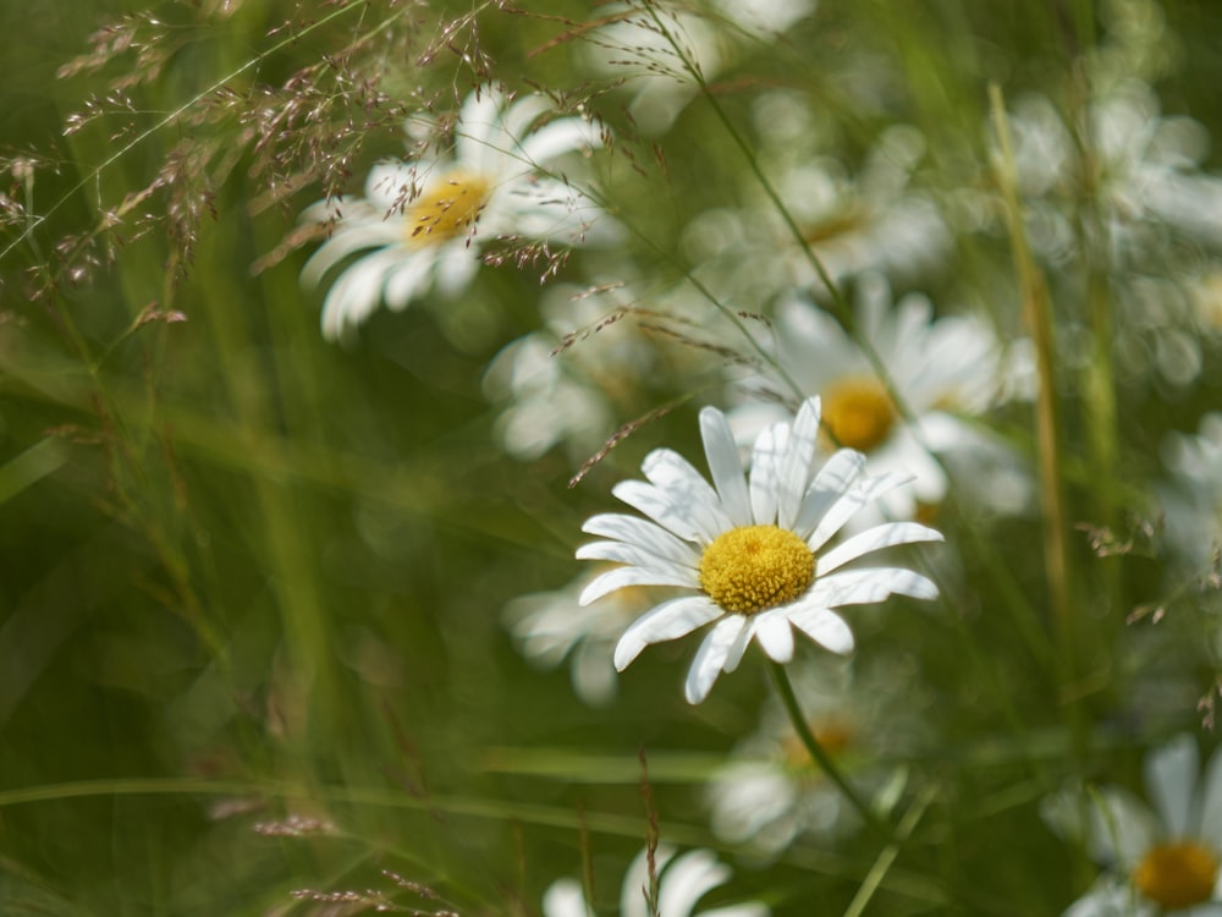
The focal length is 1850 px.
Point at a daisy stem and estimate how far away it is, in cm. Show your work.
Position in the image: (823, 754)
Opposite edges: (769, 662), (889, 843)
Span in the image = √((889 - 769)² + (843 - 662)²) = 217 px
Real span ≈ 2.7 cm
Depth = focal length × real span / span in the image = 1850 × 2.7 / 217 = 23.0 cm
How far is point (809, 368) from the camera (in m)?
0.340
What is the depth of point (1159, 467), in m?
0.331
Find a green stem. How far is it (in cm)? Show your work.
Position in the image: (1042, 432)
Opposite edges: (994, 84), (1082, 754)
Span in the image = √((1082 - 994)² + (754 - 84)²) = 676 px
Real span ≈ 10.1 cm
Depth = focal length × real span / span in the image = 1850 × 10.1 / 676 = 27.6 cm
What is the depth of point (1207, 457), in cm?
30.4
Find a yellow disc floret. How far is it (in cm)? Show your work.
Position in the image: (755, 569)
Opposite edges: (700, 576), (814, 561)
Span in the image = √((814 - 700)² + (576 - 561)²) = 115 px
Real span ≈ 1.5 cm
Depth = focal length × real span / span in the image = 1850 × 1.5 / 115 = 24.1 cm
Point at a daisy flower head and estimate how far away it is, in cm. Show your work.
Position in the image: (750, 547)
Opposite edges: (582, 593), (936, 532)
Span in the image = √((936 - 582)² + (593 - 532)²) = 359 px
Real span ≈ 4.7 cm
Depth = focal length × real span / span in the image = 1850 × 4.7 / 359 = 24.2 cm
